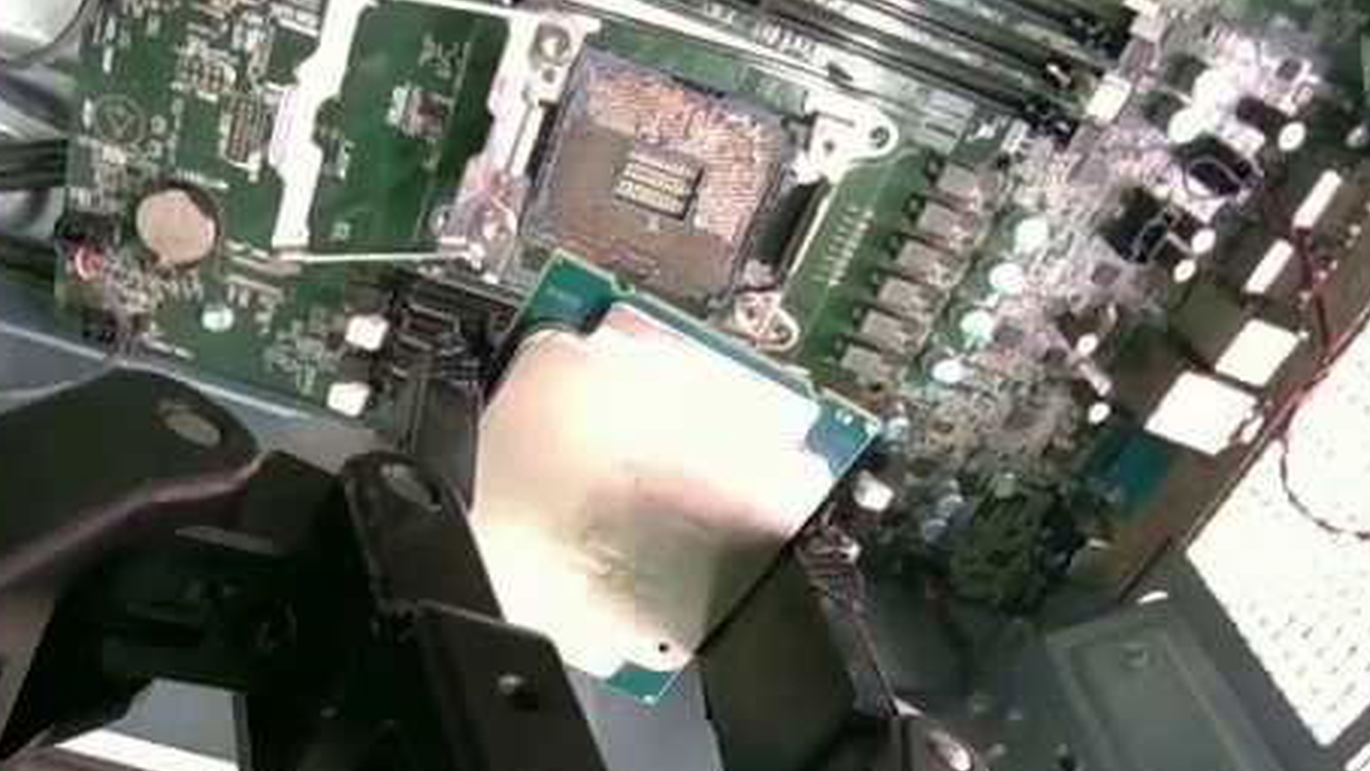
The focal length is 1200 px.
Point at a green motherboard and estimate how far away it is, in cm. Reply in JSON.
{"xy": [932, 122], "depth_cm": 29.1}
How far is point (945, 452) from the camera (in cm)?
34.4
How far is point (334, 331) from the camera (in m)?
0.33
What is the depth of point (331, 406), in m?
0.32
